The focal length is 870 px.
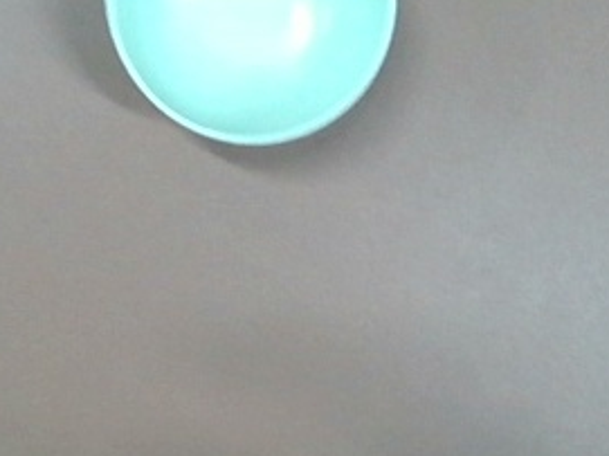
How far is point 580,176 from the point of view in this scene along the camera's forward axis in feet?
1.638

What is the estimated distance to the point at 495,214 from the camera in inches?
19.41

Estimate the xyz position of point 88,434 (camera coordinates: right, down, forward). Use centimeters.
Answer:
(-11.9, 11.4, 46.5)

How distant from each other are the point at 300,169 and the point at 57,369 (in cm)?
17.0

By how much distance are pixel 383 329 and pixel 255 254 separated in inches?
3.27

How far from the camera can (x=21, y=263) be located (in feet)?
1.478

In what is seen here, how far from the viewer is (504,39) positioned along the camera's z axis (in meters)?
0.484

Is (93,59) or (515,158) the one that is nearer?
(93,59)

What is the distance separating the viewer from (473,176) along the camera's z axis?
0.489 metres

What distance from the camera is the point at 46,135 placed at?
0.447 metres

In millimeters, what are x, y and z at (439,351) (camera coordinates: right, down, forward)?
(74, 69, 495)

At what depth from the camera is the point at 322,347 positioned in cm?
48.3

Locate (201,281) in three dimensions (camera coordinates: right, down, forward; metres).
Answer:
(-0.057, 0.029, 0.468)

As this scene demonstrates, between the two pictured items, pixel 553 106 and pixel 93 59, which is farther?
pixel 553 106

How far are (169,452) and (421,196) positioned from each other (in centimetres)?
19.7

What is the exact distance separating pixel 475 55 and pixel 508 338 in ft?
0.518

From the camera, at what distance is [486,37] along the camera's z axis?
1.582ft

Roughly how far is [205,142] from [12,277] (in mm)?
125

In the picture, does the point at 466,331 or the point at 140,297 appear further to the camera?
the point at 466,331

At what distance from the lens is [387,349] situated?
49.0cm

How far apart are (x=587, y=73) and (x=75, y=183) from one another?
0.931 feet
